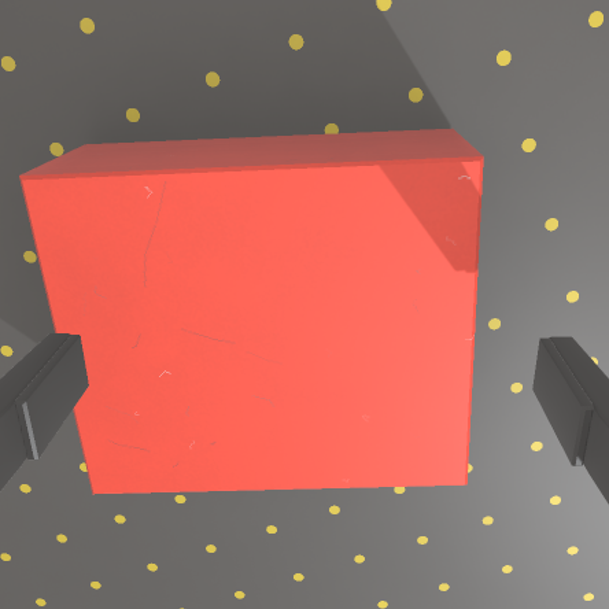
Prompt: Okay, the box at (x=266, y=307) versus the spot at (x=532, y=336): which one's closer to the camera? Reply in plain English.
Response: Measured from the camera, the closer of the box at (x=266, y=307) and the spot at (x=532, y=336) is the box at (x=266, y=307).

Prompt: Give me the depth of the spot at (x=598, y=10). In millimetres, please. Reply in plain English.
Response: Looking through the camera, the spot at (x=598, y=10) is about 154 millimetres away.

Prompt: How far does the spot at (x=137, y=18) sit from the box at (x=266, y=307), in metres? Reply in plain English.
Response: The distance of the box at (x=266, y=307) from the spot at (x=137, y=18) is about 0.08 metres.

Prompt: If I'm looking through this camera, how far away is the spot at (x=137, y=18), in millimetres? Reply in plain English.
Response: From the viewpoint of this photo, the spot at (x=137, y=18) is 160 millimetres away.

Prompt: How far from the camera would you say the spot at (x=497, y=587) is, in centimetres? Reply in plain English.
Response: The z-distance from the camera to the spot at (x=497, y=587) is 23 centimetres.

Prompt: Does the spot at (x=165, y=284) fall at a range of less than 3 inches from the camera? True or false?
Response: false

